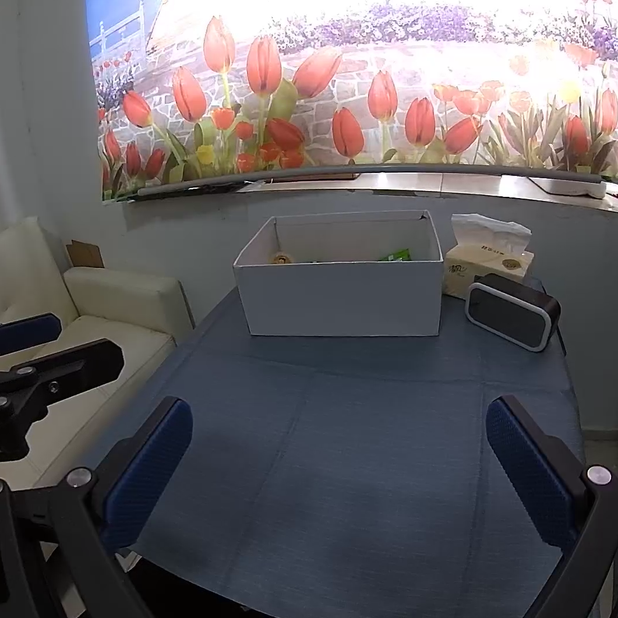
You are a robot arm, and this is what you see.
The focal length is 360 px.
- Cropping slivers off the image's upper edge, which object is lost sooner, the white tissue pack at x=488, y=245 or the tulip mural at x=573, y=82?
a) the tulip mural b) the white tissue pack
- a)
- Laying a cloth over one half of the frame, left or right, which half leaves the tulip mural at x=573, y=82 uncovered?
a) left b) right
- a)
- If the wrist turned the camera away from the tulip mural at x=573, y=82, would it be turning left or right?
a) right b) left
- b)
